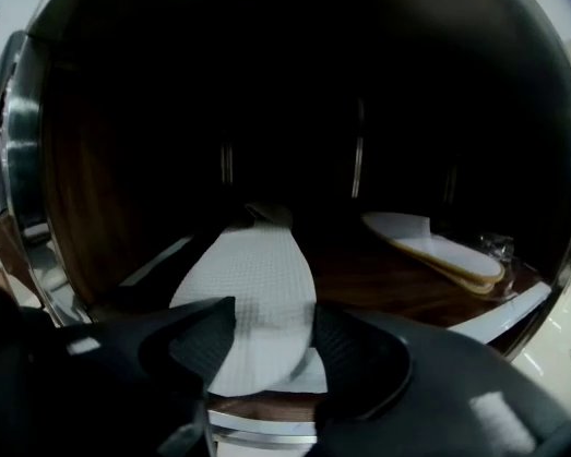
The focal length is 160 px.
pixel (199, 333) camera range: 6 cm
pixel (221, 339) depth: 8 cm
farther item, pixel (353, 195) vs pixel (363, 217): pixel (353, 195)
depth at pixel (224, 343): 8 cm
